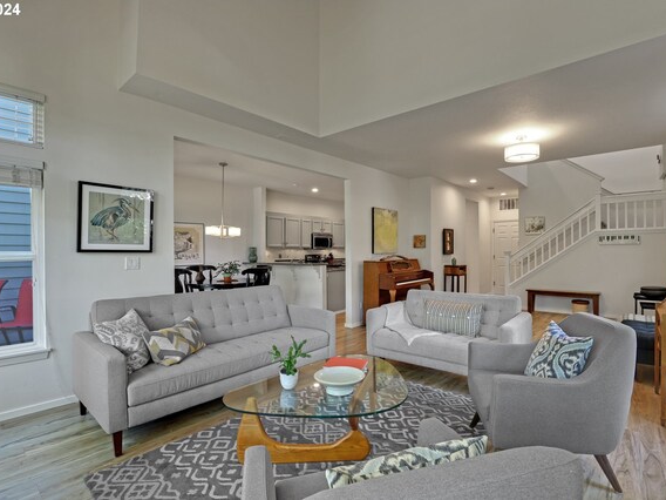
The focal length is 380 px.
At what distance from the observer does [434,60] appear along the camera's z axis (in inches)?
143

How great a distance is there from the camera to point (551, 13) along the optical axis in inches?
115

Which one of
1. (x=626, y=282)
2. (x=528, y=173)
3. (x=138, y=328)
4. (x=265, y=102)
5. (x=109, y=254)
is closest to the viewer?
(x=138, y=328)

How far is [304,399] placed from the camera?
216 cm

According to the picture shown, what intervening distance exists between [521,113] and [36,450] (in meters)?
4.82

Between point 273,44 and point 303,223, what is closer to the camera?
point 273,44

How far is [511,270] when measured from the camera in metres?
7.77

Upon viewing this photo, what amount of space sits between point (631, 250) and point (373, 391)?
21.5 feet

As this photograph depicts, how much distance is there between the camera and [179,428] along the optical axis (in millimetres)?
2657

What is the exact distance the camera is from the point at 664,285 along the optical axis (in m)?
6.18

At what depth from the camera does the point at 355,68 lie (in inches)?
169

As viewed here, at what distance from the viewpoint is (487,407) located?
6.82 ft

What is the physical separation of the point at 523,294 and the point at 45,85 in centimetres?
795

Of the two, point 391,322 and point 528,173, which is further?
point 528,173

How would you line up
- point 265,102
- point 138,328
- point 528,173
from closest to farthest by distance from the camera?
point 138,328
point 265,102
point 528,173

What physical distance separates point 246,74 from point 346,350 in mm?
3275

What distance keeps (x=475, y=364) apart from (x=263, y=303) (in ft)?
7.17

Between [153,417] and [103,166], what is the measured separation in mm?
2147

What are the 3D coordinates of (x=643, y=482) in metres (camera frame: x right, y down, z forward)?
(1.63, 1.22, 1.95)

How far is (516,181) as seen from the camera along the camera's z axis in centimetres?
774

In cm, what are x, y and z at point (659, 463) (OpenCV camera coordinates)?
(188, 122, 213)

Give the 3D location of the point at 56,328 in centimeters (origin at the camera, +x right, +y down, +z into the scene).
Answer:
(-219, 62, 306)

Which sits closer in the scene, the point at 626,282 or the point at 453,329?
the point at 453,329
